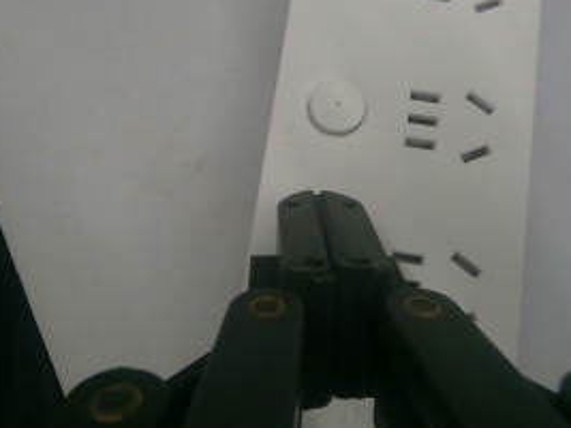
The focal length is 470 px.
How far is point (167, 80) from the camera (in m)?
0.156
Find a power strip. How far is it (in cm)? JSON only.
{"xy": [405, 101], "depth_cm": 12.0}
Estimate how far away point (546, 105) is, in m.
0.154
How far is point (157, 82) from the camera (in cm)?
15.5
